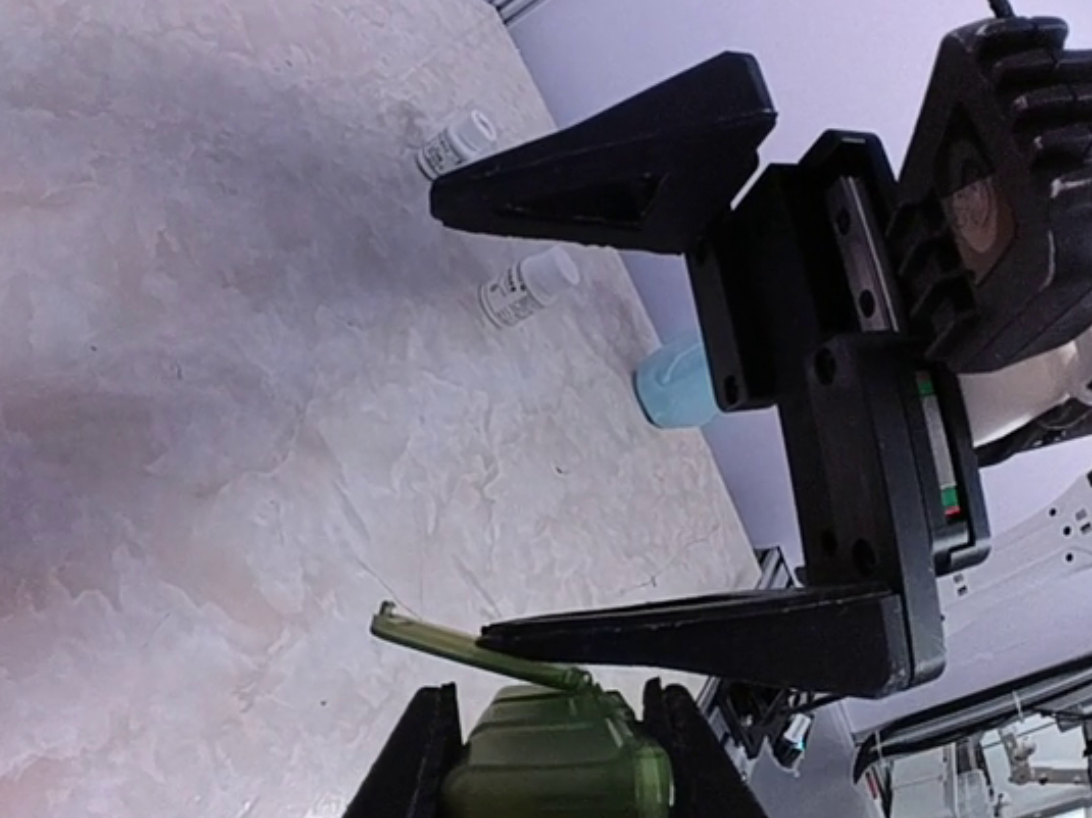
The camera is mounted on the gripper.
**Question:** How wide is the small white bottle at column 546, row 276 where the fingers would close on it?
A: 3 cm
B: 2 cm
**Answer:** A

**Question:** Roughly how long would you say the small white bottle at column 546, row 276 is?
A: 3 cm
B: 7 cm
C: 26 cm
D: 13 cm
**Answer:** B

